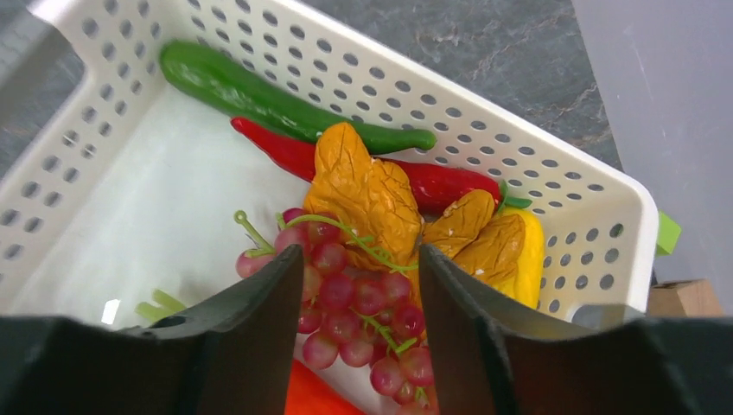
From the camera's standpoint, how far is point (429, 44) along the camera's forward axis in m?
0.288

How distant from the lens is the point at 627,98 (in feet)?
1.046

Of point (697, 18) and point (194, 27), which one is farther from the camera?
point (697, 18)

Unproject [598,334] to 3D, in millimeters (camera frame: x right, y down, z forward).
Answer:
(24, 13, 38)

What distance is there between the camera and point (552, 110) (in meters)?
0.299

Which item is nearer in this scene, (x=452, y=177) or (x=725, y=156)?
(x=452, y=177)

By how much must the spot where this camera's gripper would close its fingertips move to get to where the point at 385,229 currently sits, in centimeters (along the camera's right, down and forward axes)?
(1.3, -0.6, 5.2)

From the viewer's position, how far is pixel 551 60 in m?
0.311

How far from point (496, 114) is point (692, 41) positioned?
0.318 m

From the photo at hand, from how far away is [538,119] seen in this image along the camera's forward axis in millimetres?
293

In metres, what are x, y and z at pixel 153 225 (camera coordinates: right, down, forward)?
(-0.122, 0.009, 0.214)

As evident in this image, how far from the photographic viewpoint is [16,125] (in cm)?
21.3

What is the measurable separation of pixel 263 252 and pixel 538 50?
0.276 meters

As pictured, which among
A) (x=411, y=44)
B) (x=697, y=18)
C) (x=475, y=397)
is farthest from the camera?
(x=697, y=18)

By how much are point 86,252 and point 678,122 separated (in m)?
0.456

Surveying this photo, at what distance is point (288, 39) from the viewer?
190 mm

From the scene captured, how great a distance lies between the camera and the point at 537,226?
0.718ft

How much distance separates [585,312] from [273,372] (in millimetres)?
176

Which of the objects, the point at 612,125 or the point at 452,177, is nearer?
the point at 452,177

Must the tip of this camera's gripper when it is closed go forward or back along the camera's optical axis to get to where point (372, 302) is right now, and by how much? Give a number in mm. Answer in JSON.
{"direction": "forward", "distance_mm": 37}

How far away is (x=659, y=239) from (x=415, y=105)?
0.664 ft

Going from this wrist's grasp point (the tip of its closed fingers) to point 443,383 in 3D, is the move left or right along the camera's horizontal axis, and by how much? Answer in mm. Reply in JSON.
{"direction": "right", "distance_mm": 21}

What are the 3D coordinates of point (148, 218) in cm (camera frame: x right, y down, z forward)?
(-12.5, 0.5, 21.4)

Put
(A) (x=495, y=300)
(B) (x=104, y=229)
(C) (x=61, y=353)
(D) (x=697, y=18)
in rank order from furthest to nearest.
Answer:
(D) (x=697, y=18)
(B) (x=104, y=229)
(A) (x=495, y=300)
(C) (x=61, y=353)

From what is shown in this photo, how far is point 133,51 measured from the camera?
0.628 feet

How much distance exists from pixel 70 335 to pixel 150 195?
21.0 cm

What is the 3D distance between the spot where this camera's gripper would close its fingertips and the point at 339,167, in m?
0.068
